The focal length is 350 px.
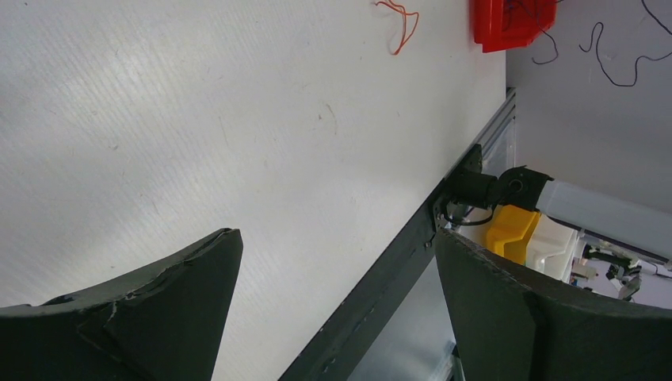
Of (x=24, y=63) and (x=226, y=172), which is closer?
(x=24, y=63)

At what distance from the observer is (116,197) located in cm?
22.9

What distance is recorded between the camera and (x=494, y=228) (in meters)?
0.84

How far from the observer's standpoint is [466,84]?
22.70 inches

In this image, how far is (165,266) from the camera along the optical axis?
97 mm

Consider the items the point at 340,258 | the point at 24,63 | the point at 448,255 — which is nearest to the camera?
the point at 448,255

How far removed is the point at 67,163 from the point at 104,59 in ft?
0.22

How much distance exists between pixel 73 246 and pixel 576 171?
36.63 inches

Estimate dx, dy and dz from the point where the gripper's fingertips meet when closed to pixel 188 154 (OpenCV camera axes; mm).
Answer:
(-113, -48, 108)

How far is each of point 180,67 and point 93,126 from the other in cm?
6.9

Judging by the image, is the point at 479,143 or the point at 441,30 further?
the point at 479,143

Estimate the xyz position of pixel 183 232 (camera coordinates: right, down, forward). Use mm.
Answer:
(-123, 30, 268)

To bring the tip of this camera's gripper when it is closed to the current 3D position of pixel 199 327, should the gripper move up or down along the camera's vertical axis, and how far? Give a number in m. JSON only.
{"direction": "down", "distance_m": 0.023}

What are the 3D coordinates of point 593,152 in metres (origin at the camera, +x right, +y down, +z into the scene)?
(0.556, -0.091, 0.749)

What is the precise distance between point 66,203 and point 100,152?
36 millimetres

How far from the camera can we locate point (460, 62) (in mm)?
543

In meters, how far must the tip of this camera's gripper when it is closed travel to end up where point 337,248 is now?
0.27

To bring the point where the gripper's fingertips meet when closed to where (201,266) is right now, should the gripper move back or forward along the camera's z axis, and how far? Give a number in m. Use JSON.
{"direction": "back", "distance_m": 0.042}

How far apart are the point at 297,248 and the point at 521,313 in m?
0.30

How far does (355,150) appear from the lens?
0.40m

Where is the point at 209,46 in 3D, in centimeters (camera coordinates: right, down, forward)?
(-9.6, -10.8, 25.1)

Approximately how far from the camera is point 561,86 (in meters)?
0.71

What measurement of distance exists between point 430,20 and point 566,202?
320 mm

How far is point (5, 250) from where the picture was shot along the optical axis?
7.61 inches

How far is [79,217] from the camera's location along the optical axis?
216 mm

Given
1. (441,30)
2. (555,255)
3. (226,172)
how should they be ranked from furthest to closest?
(555,255) → (441,30) → (226,172)

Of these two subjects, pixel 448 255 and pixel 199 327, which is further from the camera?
pixel 448 255
